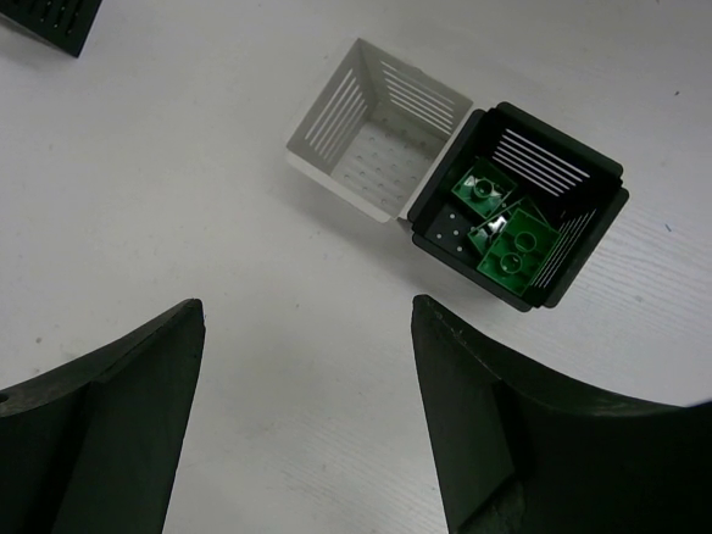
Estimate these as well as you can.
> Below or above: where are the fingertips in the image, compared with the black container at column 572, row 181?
Below.
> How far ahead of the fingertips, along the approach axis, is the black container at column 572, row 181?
0.117 m forward.
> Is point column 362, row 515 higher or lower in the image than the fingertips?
Lower.
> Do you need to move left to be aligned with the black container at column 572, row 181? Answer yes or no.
No.
